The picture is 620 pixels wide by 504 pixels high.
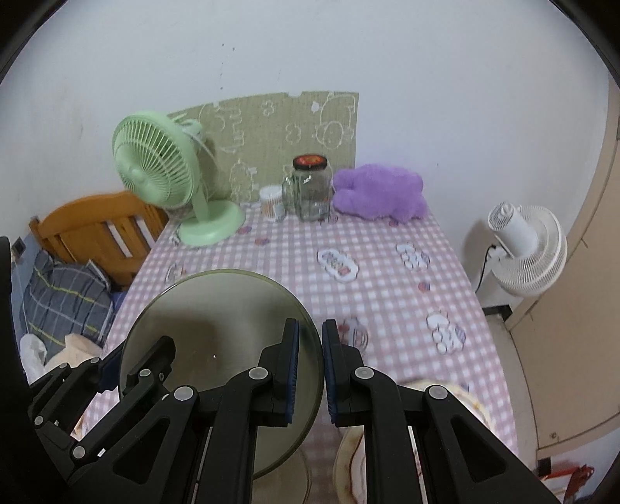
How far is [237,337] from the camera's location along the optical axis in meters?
0.15

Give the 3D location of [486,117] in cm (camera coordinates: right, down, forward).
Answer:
(46.8, -36.8, 43.2)

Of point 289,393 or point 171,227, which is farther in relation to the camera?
point 171,227

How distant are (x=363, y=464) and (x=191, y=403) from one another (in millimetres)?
223

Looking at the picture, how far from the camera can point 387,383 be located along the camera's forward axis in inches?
2.75

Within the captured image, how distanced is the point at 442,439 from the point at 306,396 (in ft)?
0.25

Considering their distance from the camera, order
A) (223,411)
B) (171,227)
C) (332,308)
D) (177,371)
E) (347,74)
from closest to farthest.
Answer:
1. (223,411)
2. (177,371)
3. (332,308)
4. (347,74)
5. (171,227)

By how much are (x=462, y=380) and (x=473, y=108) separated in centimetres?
61.4

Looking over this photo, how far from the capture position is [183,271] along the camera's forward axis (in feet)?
1.47

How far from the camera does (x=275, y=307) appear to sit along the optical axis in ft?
0.45

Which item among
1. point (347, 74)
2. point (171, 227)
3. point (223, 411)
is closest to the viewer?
point (223, 411)

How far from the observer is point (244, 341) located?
148mm

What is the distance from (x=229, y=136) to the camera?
0.51m

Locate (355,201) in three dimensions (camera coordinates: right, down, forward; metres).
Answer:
(0.103, -0.114, 0.527)

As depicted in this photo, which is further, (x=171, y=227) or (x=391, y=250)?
(x=171, y=227)

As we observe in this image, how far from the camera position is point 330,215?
1.860 ft

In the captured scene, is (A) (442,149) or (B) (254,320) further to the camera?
(A) (442,149)

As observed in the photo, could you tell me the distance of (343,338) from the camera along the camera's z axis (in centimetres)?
33.5

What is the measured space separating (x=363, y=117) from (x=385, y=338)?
0.46m

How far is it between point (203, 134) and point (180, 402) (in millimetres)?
537

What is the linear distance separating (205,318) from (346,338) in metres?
0.24

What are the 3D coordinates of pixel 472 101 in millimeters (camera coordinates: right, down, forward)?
(411, -389, 413)

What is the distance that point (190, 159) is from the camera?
0.34m
